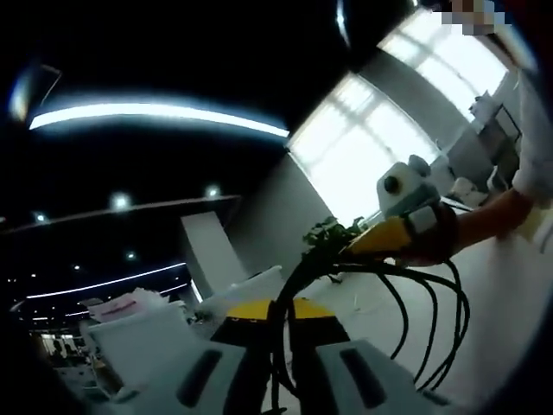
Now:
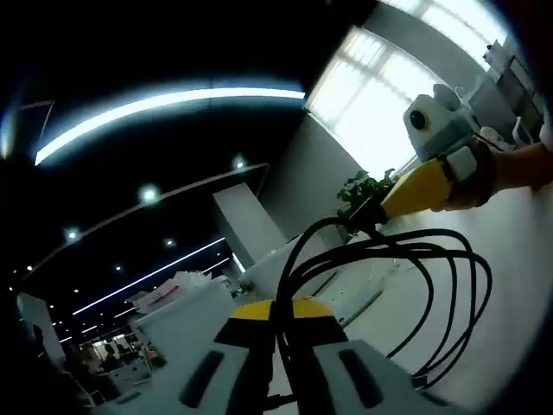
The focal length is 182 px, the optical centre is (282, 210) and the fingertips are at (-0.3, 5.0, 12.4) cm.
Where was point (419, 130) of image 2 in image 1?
[391, 193]
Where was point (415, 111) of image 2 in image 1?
[390, 176]
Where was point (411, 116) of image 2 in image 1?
[386, 181]
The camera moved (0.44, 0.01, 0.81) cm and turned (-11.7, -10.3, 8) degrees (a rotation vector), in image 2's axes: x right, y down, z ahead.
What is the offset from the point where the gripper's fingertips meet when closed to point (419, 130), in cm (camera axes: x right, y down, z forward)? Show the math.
In image 1: (391, 193)
Lens distortion: too large to triangulate
Estimated depth ≈ 14.4 cm
Right of the camera ≈ 15.1 cm
Down from the camera ≈ -8.9 cm
From the fingertips = (right, down, depth) − fingertips = (15.1, -8.9, 14.4) − (-0.3, 5.0, 12.4) = (15.4, -13.9, 2.0) cm
Between the fingers? no
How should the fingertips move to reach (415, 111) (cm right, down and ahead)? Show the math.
In image 1: (390, 176)
Lens distortion: too large to triangulate
Estimated depth ≈ 13.5 cm
Right of the camera ≈ 14.3 cm
Down from the camera ≈ -10.7 cm
From the fingertips = (right, down, depth) − fingertips = (14.3, -10.7, 13.5) − (-0.3, 5.0, 12.4) = (14.6, -15.7, 1.1) cm
Between the fingers? no
